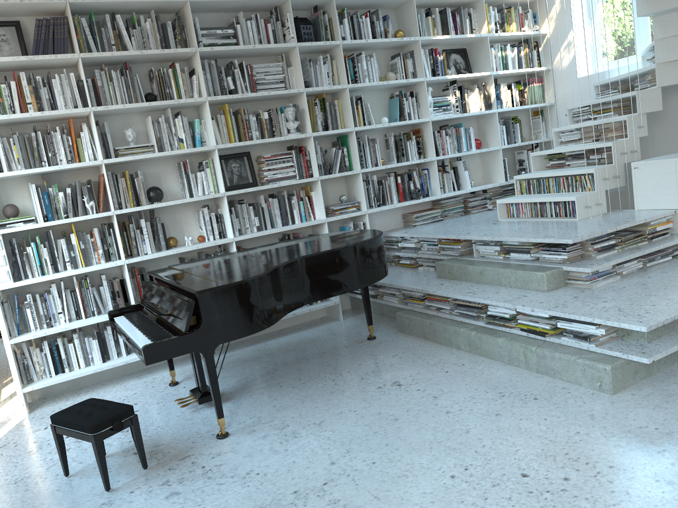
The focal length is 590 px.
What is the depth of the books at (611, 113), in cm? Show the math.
Opposite edges: (592, 114), (629, 109)
True span ≈ 32.6 cm
Span in pixels = √((629 − 592)² + (114 − 109)²) = 37 px
Distance = focal length × true span / span in pixels = 590 × 32.6 / 37 = 519.8 cm
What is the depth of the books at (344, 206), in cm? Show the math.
Opposite edges: (325, 208), (359, 203)
True span ≈ 31.5 cm
Span in pixels = √((359 − 325)² + (208 − 203)²) = 34 px
Distance = focal length × true span / span in pixels = 590 × 31.5 / 34 = 546.6 cm
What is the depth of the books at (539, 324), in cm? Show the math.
Opposite edges: (517, 322), (556, 326)
True span ≈ 23.5 cm
Span in pixels = √((556 − 517)² + (326 − 322)²) = 39 px
Distance = focal length × true span / span in pixels = 590 × 23.5 / 39 = 355.5 cm
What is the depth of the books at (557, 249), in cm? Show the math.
Opposite edges: (538, 249), (581, 248)
True span ≈ 28.8 cm
Span in pixels = √((581 − 538)² + (249 − 248)²) = 43 px
Distance = focal length × true span / span in pixels = 590 × 28.8 / 43 = 395.2 cm
